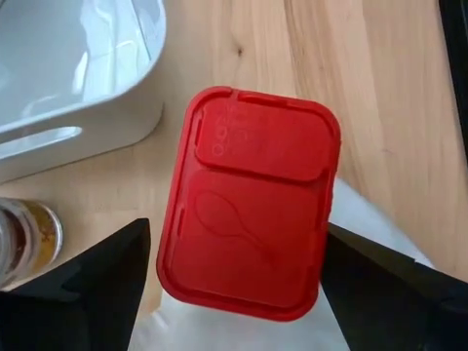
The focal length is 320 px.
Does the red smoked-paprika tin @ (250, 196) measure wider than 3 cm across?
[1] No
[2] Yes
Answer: 2
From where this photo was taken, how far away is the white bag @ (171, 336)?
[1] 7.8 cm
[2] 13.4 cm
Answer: 2
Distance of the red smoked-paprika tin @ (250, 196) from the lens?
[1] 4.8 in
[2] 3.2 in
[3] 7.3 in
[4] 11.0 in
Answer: 2
